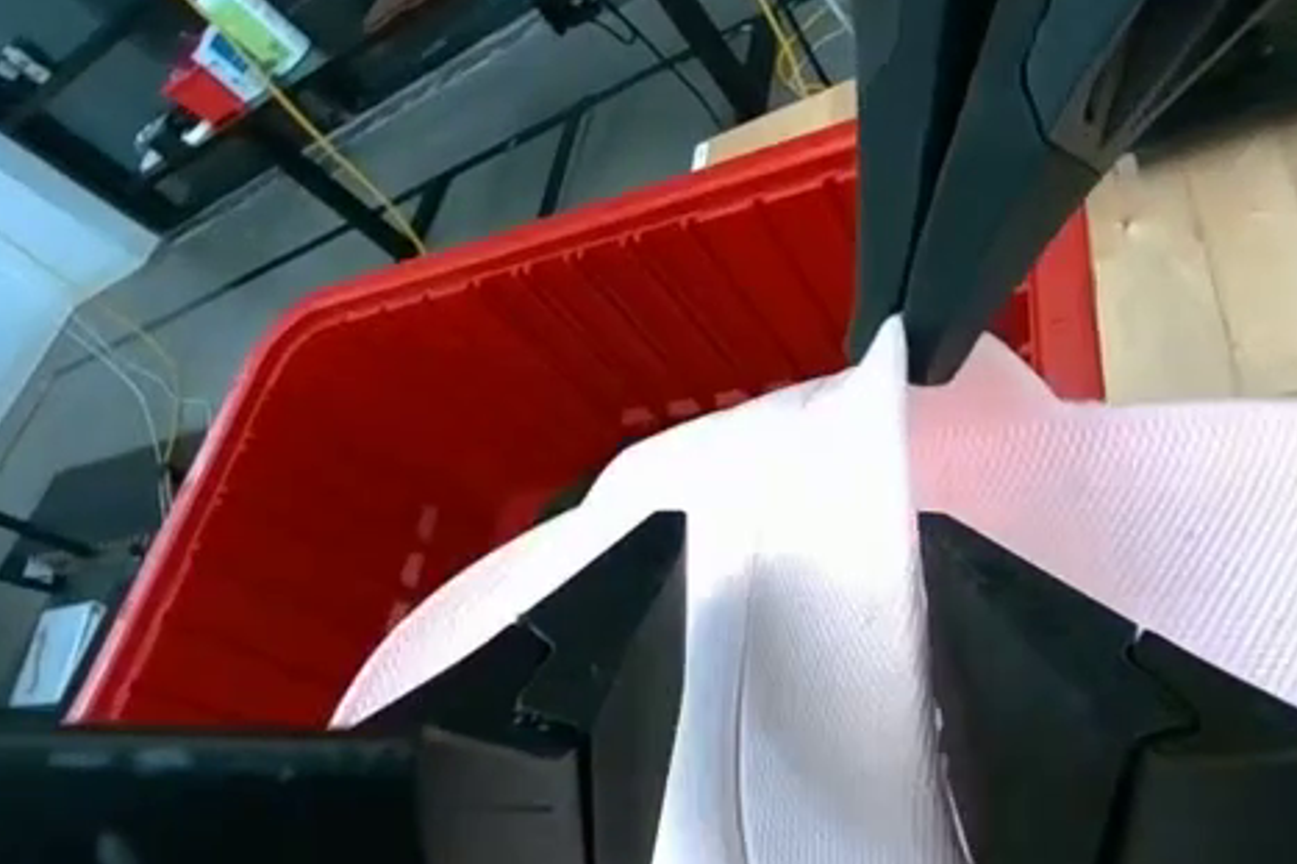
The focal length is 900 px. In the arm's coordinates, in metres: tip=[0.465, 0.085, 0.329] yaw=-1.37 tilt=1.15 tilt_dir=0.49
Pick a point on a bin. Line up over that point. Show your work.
Bin: at (462, 376)
Going straight down, the gripper lands: below the image
Error right in the image ≈ -0.291 m
Error up in the image ≈ 0.293 m
Image right, in the arm's axes = (cos(yaw), sin(yaw)) = (cos(-1.37), sin(-1.37)) = (0.199, -0.980)
Image up, in the arm's axes = (-sin(yaw), cos(yaw)) = (0.980, 0.199)
Move = error right × image right + error up × image up = -0.291 × (0.199, -0.980) + 0.293 × (0.980, 0.199) = (0.229, 0.343) m
Goal = tip + move = (0.465, 0.085) + (0.229, 0.343) = (0.694, 0.428) m
Distance to move = √(0.229² + 0.343²) = 0.412 m
Already lined up (within 0.02 m)? 0.412 ≥ 0.02, so no
